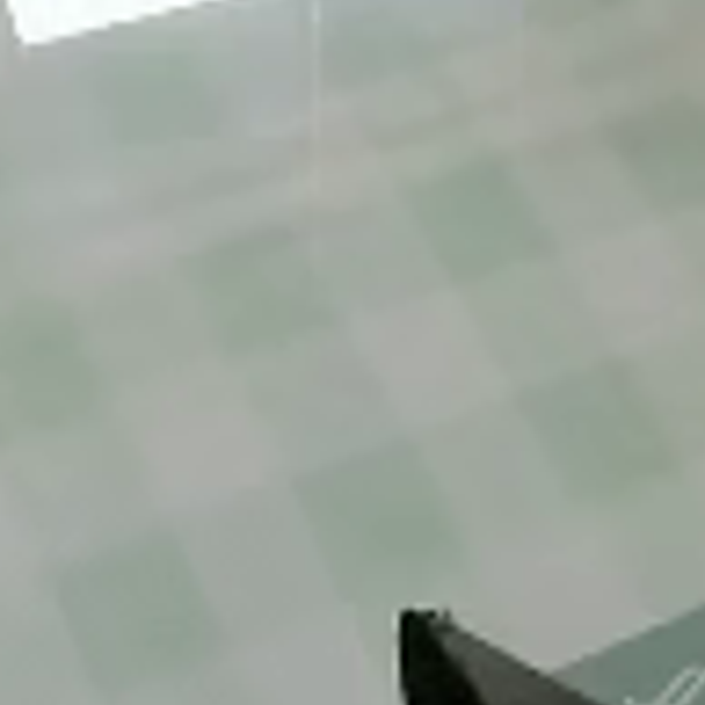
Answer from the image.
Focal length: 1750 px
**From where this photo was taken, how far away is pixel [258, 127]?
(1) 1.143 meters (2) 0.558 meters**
(2) 0.558 meters

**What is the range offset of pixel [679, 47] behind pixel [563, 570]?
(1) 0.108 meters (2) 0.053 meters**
(1) 0.108 meters

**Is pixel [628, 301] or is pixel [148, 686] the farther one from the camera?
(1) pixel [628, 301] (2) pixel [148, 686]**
(1) pixel [628, 301]

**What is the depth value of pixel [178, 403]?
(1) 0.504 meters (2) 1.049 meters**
(1) 0.504 meters

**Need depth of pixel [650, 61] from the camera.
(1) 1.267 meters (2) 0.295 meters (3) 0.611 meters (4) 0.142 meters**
(3) 0.611 meters

